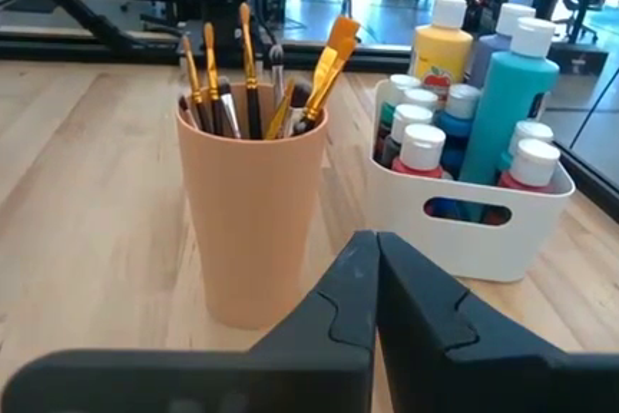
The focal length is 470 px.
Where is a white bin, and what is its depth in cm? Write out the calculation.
Position in the image: (482, 251)
Edge pixels: (367, 206), (555, 226)
Size in pixels = √((555 - 367)² + (226 - 206)²) = 189 px
True size ≈ 12.6 cm
Depth = focal length · true size / size in pixels = 470 · 12.6 / 189 = 31.3 cm
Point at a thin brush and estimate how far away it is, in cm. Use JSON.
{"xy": [224, 92], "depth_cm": 25.0}
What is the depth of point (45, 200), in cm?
37.1
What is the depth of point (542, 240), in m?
0.314
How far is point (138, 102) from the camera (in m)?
0.555
